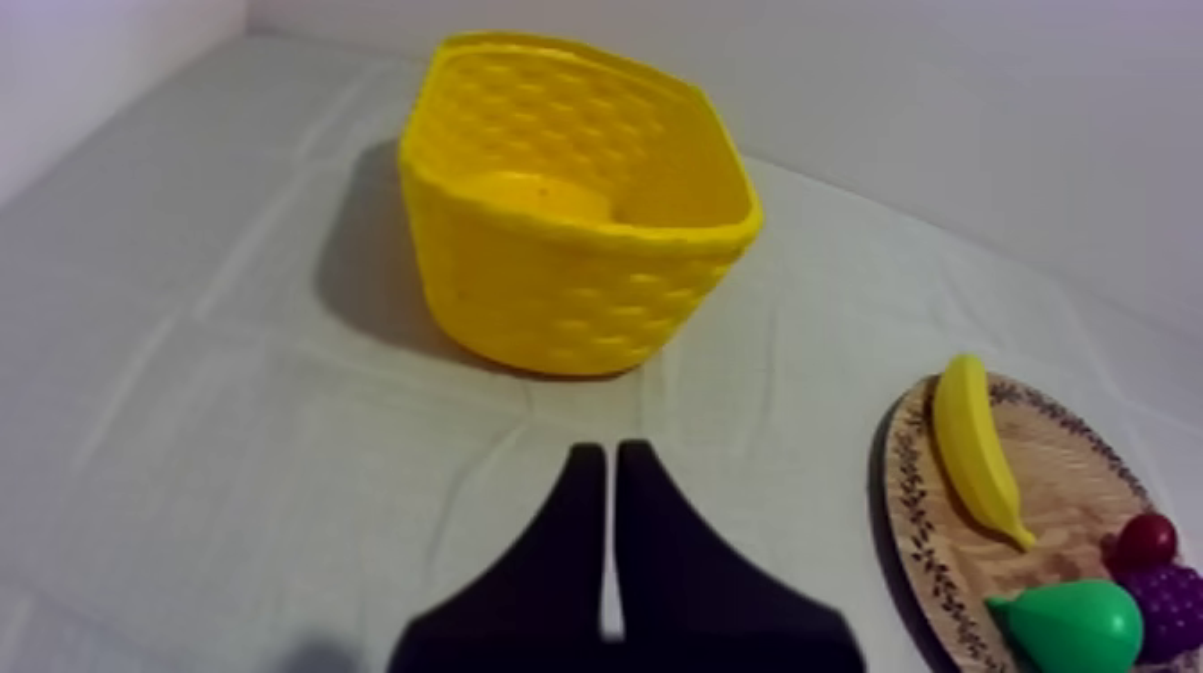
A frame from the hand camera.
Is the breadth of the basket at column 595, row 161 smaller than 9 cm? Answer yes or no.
No
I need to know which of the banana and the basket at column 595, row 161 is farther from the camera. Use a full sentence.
Of the two, the banana and the basket at column 595, row 161, the farther is the basket.
